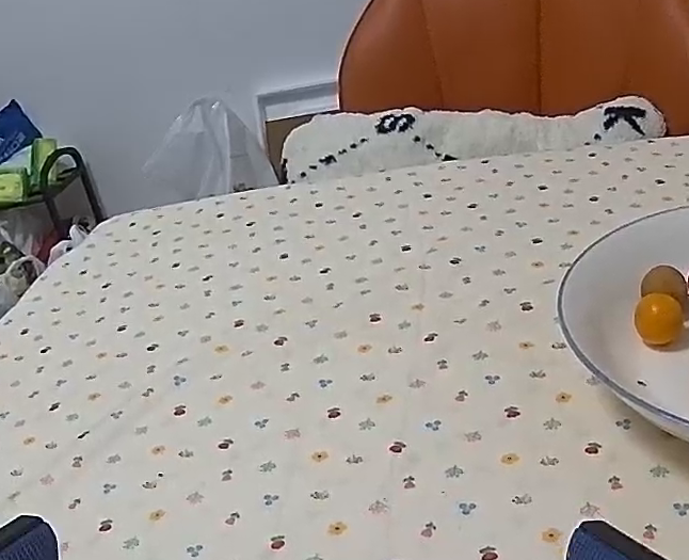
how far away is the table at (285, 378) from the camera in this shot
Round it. 0.44 m
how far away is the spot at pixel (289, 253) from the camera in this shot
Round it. 0.58 m
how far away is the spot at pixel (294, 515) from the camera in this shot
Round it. 0.34 m
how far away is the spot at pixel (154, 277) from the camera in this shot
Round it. 0.59 m
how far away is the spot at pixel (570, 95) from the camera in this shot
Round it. 0.93 m
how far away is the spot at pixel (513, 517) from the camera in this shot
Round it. 0.31 m
